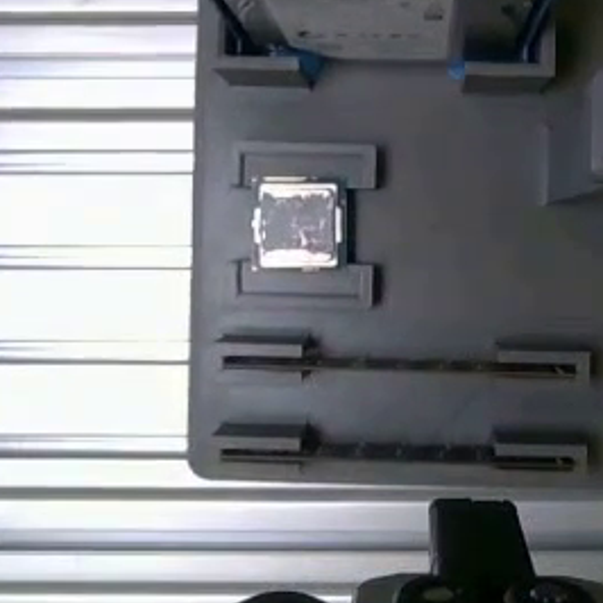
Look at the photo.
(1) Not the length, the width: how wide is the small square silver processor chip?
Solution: 35 mm.
